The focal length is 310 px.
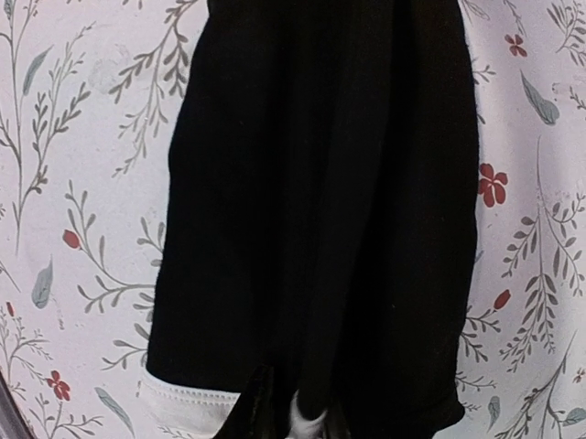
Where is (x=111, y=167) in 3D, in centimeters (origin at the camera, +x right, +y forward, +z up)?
(-7.3, 10.8, 2.0)

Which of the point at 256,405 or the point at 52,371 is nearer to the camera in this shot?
the point at 256,405

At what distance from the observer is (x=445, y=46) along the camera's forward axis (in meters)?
0.099

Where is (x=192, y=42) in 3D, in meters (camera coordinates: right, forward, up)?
(-0.040, 0.105, 0.068)

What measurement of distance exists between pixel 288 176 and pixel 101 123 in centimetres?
8.1

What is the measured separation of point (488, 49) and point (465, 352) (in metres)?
0.128

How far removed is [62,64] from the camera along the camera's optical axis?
10.6 cm

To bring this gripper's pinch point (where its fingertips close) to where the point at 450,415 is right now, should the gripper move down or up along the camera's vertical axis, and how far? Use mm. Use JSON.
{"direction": "down", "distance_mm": 34}

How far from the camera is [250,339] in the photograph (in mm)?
105

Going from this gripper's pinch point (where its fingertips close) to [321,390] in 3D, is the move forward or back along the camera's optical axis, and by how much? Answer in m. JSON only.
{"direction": "back", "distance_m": 0.019}

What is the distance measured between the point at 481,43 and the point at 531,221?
0.078m

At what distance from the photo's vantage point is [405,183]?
3.83 inches

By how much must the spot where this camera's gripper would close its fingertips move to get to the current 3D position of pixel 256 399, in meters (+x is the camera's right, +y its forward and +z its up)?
(-0.011, -0.024, 0.006)

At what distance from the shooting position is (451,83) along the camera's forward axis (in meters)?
0.099

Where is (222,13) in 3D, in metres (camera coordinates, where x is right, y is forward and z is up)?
(-0.028, 0.101, 0.079)

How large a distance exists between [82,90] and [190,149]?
64mm

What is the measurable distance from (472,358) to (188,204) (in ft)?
0.430

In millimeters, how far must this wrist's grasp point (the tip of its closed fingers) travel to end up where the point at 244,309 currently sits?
30

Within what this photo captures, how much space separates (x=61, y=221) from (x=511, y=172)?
19.1 centimetres

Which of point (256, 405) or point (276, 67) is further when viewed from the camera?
point (276, 67)

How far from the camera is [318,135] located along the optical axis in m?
0.101

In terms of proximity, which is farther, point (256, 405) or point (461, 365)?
point (461, 365)

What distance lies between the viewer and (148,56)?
0.105 meters

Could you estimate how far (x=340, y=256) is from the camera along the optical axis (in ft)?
0.293

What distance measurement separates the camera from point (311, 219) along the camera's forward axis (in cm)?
10.1
